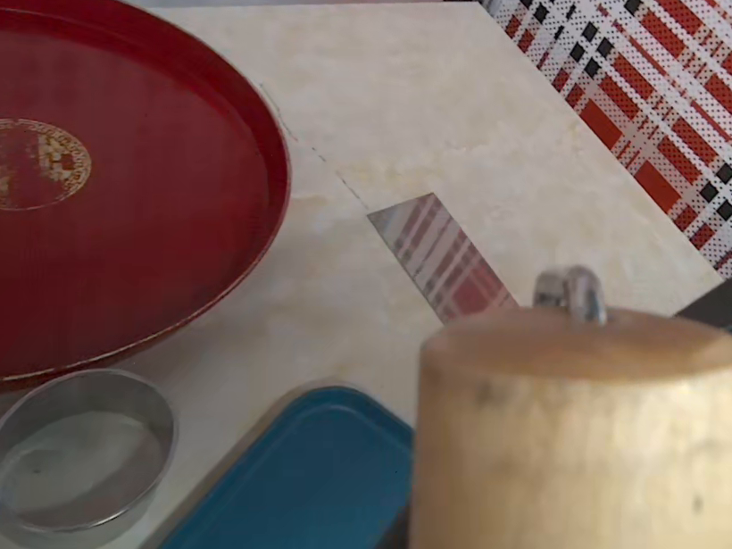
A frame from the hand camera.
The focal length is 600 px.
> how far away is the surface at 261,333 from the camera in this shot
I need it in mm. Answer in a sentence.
The camera sees the surface at 261,333 at a depth of 438 millimeters.
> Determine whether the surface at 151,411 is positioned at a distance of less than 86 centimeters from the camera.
Yes.
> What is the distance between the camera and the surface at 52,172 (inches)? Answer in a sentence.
From the lens, the surface at 52,172 is about 18.0 inches away.
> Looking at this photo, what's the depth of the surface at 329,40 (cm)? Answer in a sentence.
The distance from the camera to the surface at 329,40 is 63.4 centimeters.
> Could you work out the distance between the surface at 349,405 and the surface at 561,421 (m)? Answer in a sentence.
The vector from the surface at 349,405 to the surface at 561,421 has a length of 0.365 meters.
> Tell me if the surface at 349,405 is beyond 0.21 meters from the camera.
Yes.
